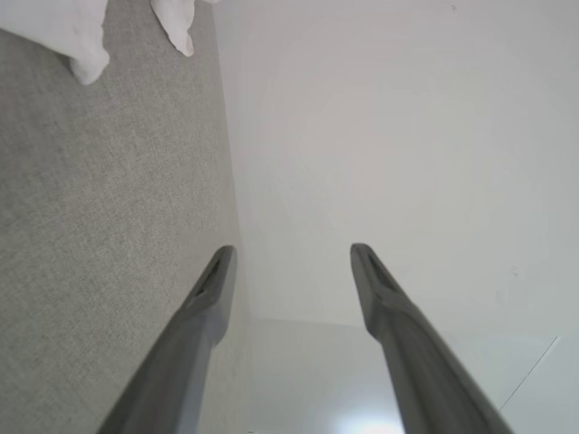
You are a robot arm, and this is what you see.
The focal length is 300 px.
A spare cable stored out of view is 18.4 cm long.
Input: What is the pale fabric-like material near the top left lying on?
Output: It is lying on the flat, textured surface on the left side of the picture.
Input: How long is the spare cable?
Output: The spare cable is 18.4 cm long.
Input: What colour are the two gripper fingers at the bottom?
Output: The gripper fingers are dark grey.
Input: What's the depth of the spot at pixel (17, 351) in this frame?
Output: 5.0 inches
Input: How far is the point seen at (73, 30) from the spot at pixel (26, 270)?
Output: 4.5 inches
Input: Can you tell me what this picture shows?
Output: Two gripper fingers reach in over a grey textured surface beside a plain white area, with some white cloth-like material at the top left.
